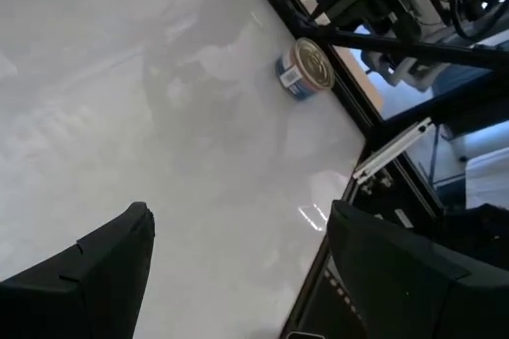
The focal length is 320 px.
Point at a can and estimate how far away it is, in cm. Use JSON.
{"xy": [303, 67], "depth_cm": 45.2}
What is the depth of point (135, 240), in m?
0.084
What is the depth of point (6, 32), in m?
0.260
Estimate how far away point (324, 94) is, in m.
0.543
